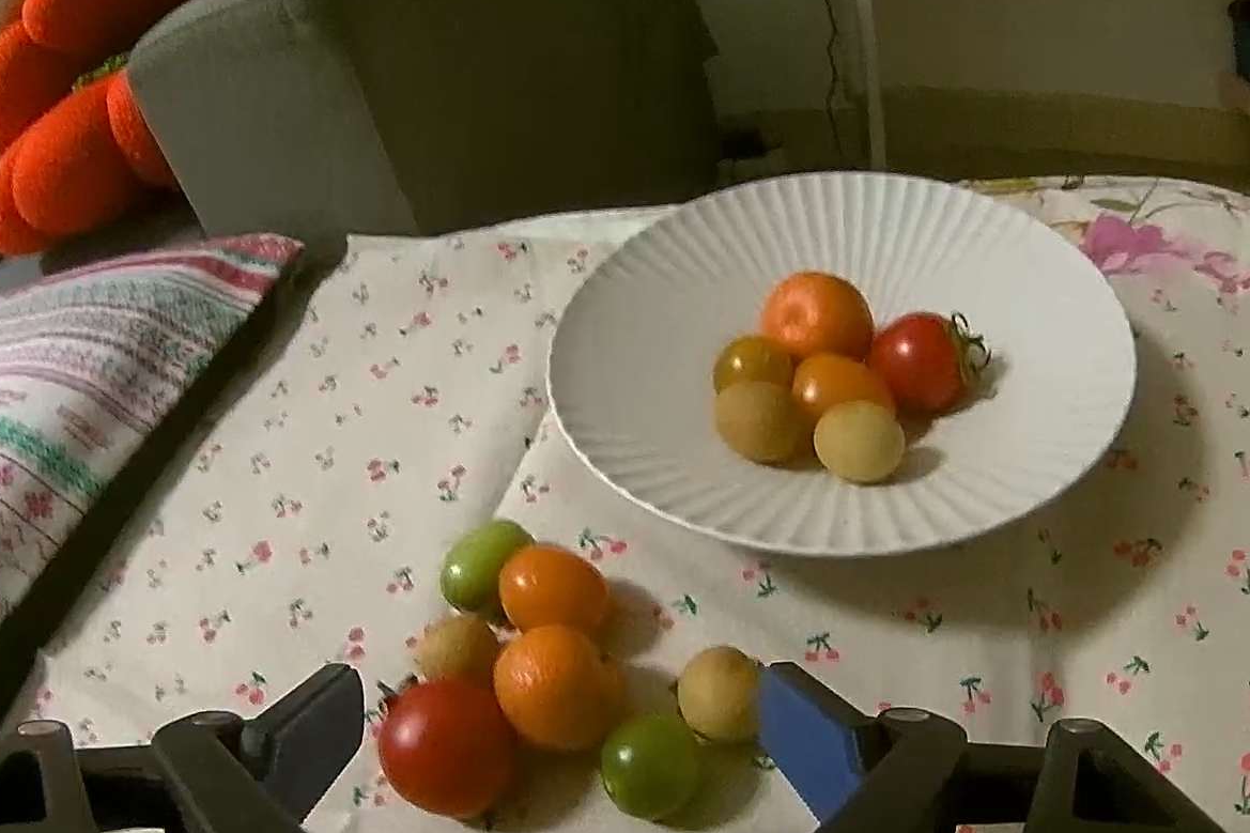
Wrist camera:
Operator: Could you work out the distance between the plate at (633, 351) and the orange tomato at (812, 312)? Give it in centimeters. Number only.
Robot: 7
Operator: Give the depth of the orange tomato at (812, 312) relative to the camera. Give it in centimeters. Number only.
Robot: 27
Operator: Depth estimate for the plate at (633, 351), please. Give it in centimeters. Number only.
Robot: 30
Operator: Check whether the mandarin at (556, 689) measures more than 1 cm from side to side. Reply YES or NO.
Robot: YES.
